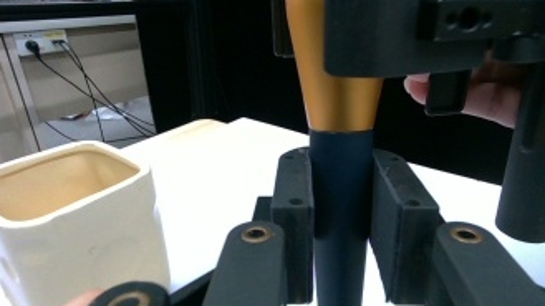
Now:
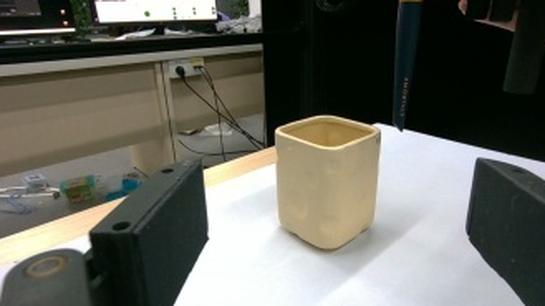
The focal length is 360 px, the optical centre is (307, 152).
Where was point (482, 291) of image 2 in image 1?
out of view
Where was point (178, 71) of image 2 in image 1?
[29, 47]
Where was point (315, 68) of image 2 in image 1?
[202, 44]
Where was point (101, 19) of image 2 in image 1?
out of view
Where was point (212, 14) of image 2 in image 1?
out of view
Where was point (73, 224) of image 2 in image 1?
out of view
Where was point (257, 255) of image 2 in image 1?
out of view
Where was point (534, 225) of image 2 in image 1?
on the gripper
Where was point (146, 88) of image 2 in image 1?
out of view
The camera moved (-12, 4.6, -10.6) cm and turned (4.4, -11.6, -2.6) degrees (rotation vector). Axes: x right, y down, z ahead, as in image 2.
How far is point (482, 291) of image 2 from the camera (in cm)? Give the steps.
Same point in image 1: out of view, so can't triangulate
Estimated depth ≈ 29.5 cm
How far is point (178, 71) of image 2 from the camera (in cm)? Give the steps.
Same point in image 1: (29, 47)
Lens distortion: small
Without the rotation = (29, 47) rotated by (-4.4, 11.6, 2.6) degrees = (138, 78)
Parallax in x = 138 − 178 = -40 px
Pixels from centre = 138 − 307 = -169 px
Depth = (focal length × move right − pixels from centre × move ahead) / parallax = (360 × (-12) − (-169) × (-10.6)) / (-40) = (-4320 − 1791.4) / (-40) = -6111.4 / (-40) = 152.8 cm
